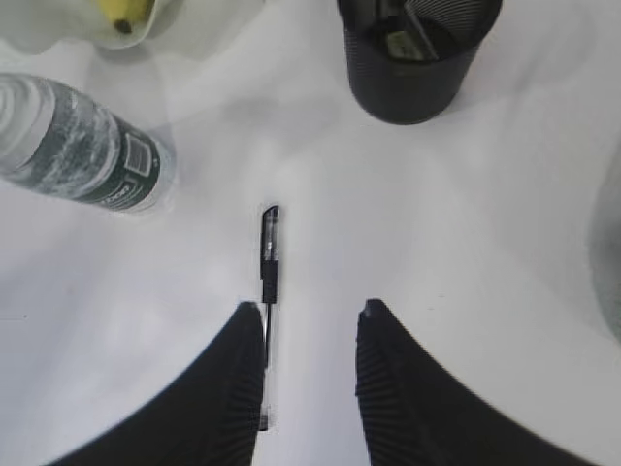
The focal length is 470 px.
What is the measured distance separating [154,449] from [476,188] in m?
0.29

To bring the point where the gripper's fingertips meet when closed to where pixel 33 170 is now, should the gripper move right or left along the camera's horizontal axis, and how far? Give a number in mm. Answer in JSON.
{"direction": "left", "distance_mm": 134}

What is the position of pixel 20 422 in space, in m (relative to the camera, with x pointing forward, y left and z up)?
(0.345, 0.210, -0.150)

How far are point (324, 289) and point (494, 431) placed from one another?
0.861 feet

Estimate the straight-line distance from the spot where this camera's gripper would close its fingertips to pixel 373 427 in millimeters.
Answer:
32

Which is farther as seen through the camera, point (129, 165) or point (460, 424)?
point (129, 165)

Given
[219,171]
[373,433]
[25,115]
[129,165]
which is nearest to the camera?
[373,433]

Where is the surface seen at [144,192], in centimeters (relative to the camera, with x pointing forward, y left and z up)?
(31.4, 11.1, 1.4)

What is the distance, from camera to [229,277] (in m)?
0.34

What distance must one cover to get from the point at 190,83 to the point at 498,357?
0.29 meters

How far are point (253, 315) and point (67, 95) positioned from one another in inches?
7.55

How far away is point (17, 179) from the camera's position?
23.6 cm

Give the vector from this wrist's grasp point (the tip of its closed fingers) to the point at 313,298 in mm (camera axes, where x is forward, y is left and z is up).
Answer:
(206, -2, -32)

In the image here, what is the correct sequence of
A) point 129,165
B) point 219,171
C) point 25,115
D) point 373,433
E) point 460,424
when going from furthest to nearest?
point 219,171 > point 129,165 > point 25,115 > point 373,433 > point 460,424

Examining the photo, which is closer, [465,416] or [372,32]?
[465,416]

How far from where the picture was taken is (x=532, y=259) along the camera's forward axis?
0.31m

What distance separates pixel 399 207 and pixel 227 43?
177 mm

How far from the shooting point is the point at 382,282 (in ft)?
1.06

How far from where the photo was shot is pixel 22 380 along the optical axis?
34.8cm

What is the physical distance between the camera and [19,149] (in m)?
0.22

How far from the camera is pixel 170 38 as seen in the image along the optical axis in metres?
0.36

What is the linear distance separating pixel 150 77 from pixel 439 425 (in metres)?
0.35

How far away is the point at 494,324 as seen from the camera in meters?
0.31

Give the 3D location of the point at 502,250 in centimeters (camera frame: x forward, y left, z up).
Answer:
(31.6, -12.5, -2.4)

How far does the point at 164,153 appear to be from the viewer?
1.097ft

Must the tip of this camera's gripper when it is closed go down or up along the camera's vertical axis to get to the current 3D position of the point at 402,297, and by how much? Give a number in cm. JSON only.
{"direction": "down", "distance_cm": 3.0}
